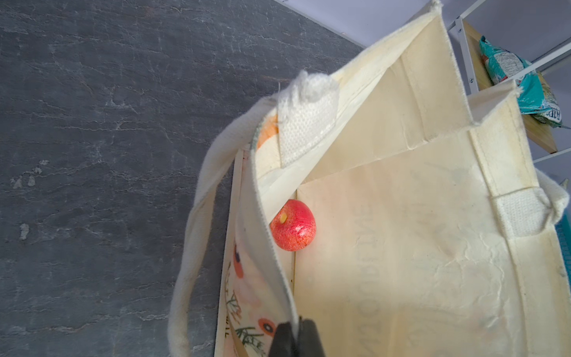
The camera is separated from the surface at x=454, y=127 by 166 millimetres.
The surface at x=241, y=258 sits 115 millimetres from the camera.
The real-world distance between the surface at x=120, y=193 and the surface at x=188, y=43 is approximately 242 millimetres.
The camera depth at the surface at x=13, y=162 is 270 millimetres.
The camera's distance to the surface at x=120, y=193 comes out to 304 millimetres.
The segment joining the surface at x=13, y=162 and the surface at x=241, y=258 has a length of 302 millimetres.
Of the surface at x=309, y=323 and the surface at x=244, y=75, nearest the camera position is the surface at x=309, y=323.
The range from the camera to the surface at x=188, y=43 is 417 millimetres.
